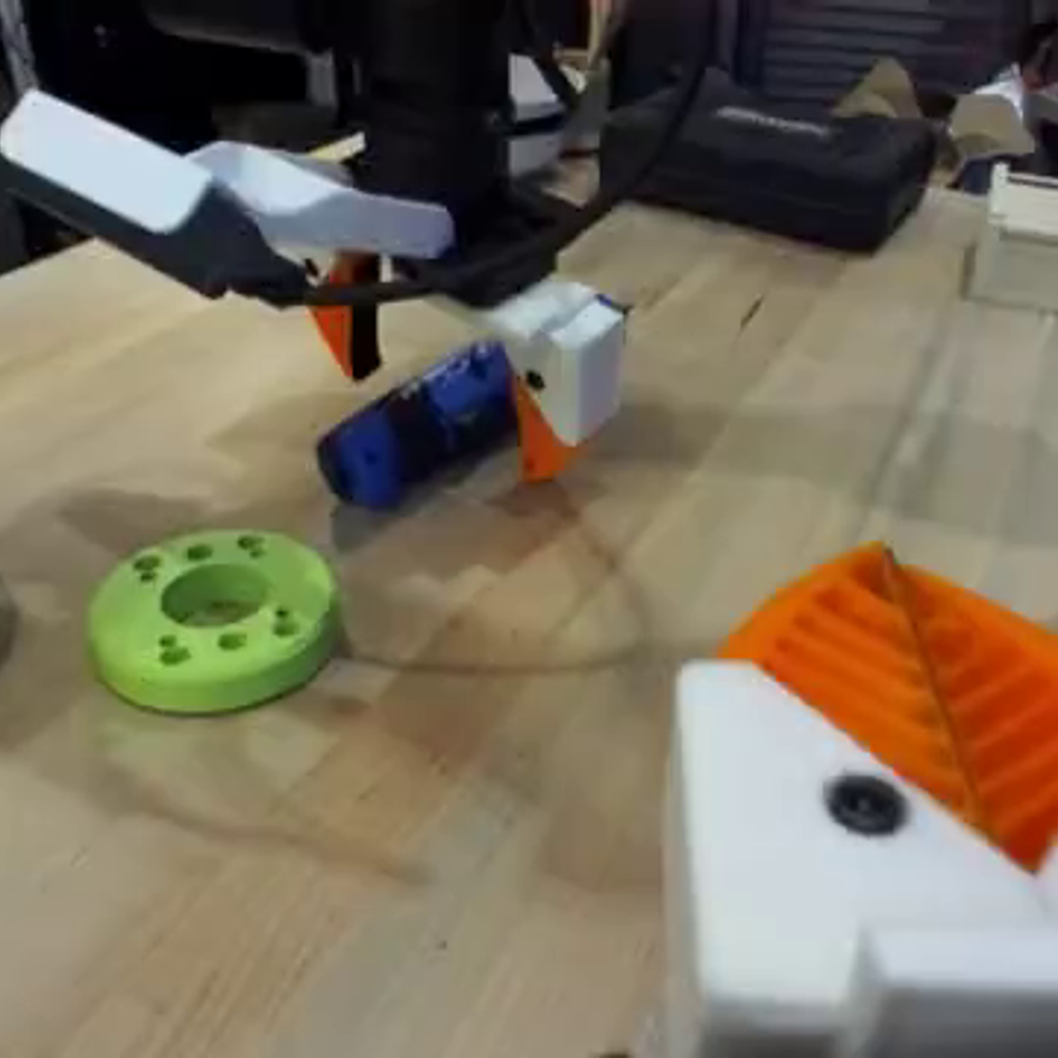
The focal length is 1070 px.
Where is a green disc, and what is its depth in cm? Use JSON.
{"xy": [213, 621], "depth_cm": 40.9}
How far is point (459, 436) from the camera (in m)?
0.503
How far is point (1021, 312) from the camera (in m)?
0.714
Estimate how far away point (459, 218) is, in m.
0.417
